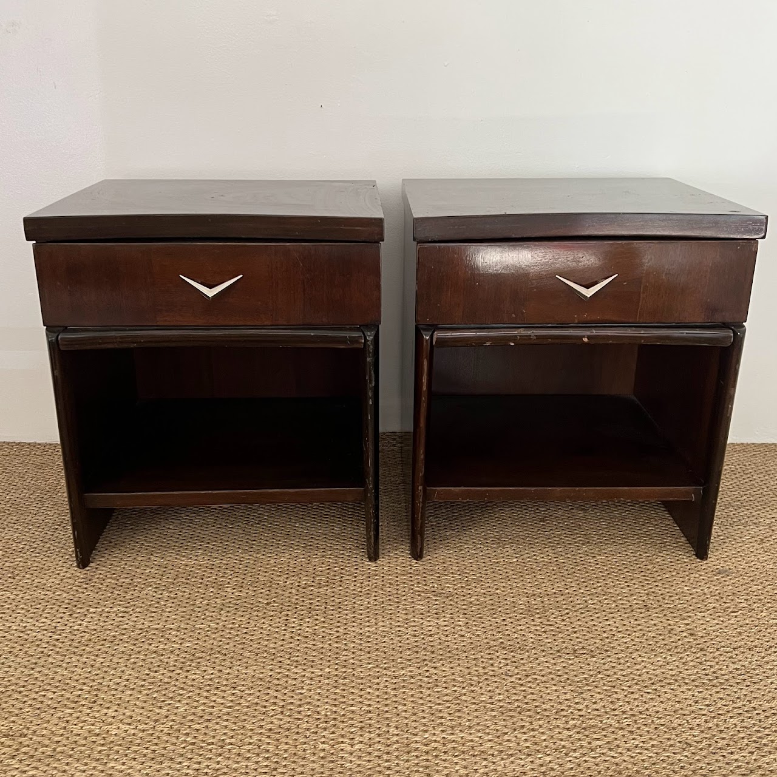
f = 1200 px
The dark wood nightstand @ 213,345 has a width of 58 centimeters.
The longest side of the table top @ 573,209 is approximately 56 centimeters.
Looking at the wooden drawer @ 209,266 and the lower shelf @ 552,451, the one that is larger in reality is the wooden drawer.
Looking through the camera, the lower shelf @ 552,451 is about 212 centimeters away.
